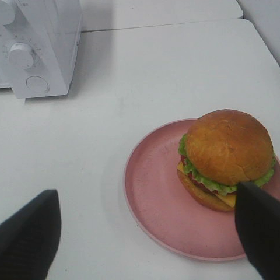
Left or right of the gripper: the burger seen at (228, 145)?
Relative to my fingers, the burger seen at (228, 145) is on my right.
Distance between end-effector fingertips and the round pink plate seen at (154, 199)?
The distance separating the round pink plate seen at (154, 199) from the fingertips is 27.6 cm.
Robot, how far forward along the gripper's pointing direction is the burger seen at (228, 145) from your fingertips?
Along the tool axis, the burger seen at (228, 145) sits beyond the tool tip by 19.8 cm.
